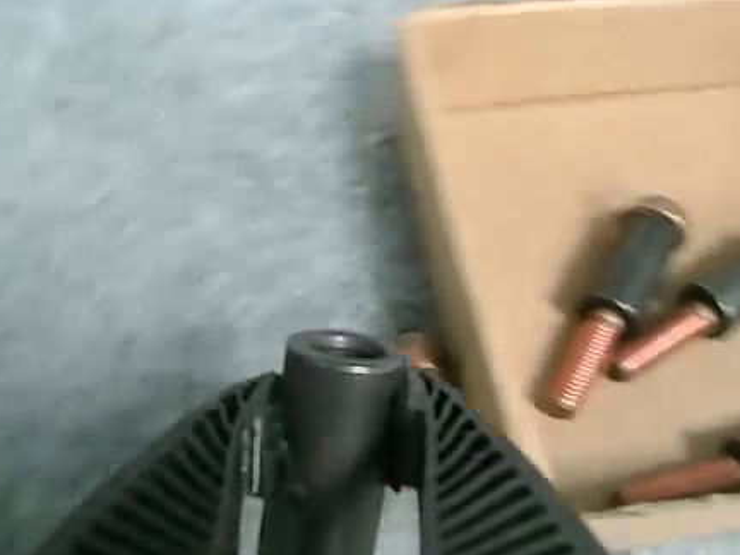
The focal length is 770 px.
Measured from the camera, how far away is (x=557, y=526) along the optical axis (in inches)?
3.60

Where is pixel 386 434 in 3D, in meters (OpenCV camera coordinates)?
(0.003, 0.024, 0.120)

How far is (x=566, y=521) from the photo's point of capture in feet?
0.302

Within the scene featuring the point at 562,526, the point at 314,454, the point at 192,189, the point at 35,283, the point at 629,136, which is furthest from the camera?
the point at 629,136

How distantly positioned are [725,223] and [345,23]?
0.487 ft

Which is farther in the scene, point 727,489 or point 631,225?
point 631,225

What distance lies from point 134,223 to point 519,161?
0.391 feet

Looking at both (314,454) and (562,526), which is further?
(314,454)

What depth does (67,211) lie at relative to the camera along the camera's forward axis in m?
0.225

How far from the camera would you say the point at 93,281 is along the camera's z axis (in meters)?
0.212

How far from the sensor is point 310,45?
0.273 meters

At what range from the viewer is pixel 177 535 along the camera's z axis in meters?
0.089

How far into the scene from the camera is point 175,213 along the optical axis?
226mm

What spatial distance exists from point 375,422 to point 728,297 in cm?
12.5

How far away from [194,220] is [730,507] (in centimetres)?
15.5

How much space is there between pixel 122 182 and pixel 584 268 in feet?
0.456

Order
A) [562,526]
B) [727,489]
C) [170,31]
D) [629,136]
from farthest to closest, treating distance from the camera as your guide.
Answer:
1. [170,31]
2. [629,136]
3. [727,489]
4. [562,526]

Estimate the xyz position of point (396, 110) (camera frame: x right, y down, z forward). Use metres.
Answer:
(0.009, -0.056, 0.256)

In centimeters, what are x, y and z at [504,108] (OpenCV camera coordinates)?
(4.5, -5.7, 25.6)

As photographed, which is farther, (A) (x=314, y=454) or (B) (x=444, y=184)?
(B) (x=444, y=184)

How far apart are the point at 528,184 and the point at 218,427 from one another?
0.154m

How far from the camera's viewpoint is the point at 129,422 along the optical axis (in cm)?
19.0

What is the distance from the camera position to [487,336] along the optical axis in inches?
6.38
